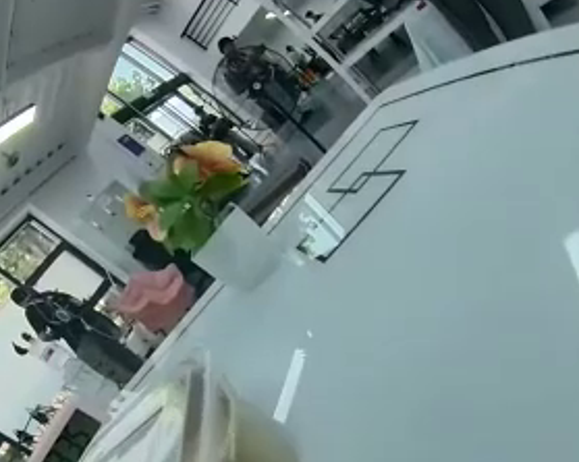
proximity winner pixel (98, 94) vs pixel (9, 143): pixel (9, 143)
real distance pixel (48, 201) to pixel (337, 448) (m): 4.2
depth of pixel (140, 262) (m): 3.3
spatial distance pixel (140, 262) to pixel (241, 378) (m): 3.5
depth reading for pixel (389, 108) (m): 0.4
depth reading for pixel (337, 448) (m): 0.1
